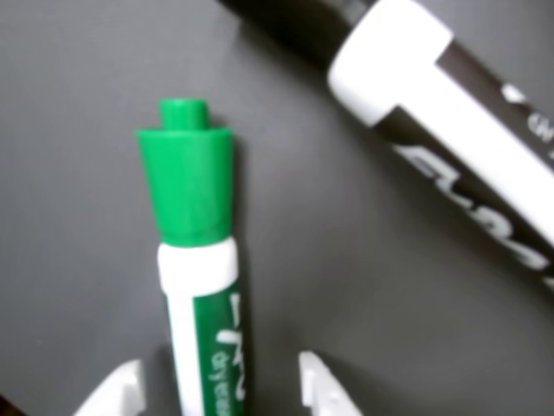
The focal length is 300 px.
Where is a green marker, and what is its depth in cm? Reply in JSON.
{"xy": [187, 155], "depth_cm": 6.0}
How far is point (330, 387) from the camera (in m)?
0.074
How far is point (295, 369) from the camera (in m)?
0.096
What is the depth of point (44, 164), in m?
0.094
